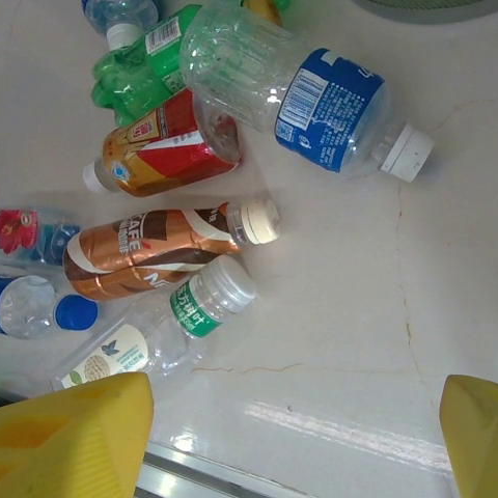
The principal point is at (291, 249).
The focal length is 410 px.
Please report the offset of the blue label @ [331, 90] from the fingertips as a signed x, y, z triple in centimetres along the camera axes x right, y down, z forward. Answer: [2.1, -12.2, 13.2]
